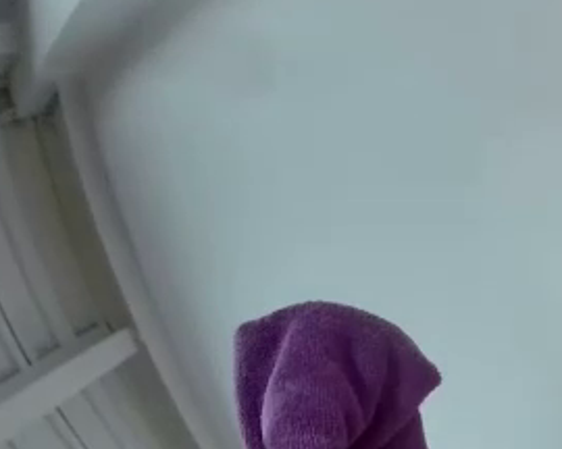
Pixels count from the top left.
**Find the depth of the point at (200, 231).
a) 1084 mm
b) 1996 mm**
a

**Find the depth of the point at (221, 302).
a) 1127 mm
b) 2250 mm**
a

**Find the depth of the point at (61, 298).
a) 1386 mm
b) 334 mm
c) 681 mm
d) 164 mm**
a

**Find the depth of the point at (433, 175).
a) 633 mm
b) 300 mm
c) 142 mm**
a

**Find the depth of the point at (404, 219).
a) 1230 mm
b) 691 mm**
b

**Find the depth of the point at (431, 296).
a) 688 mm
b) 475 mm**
a

